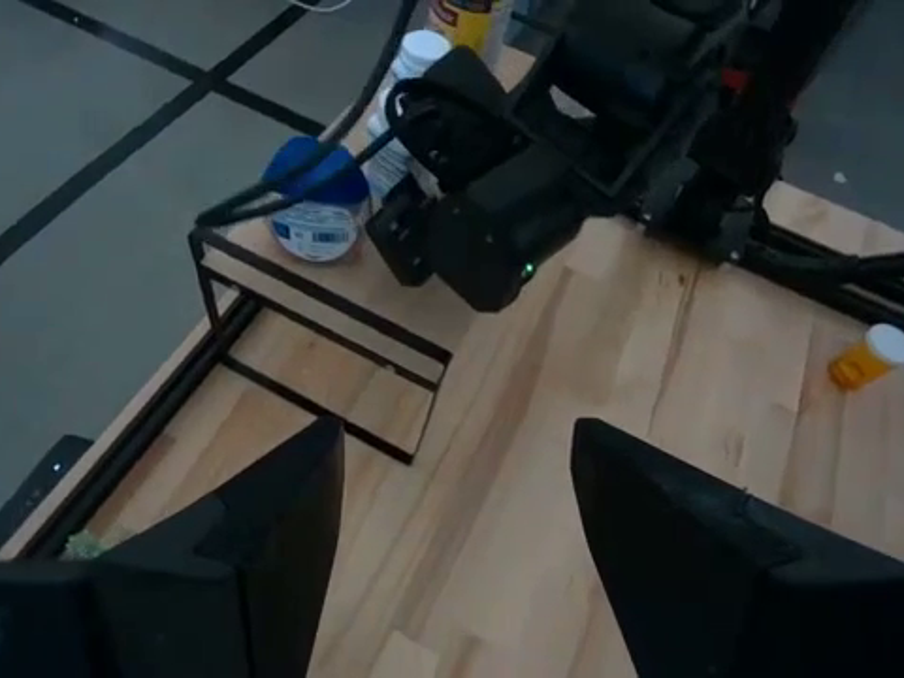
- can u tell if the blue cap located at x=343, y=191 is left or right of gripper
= left
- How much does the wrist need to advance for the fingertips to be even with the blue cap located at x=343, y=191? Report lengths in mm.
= 308
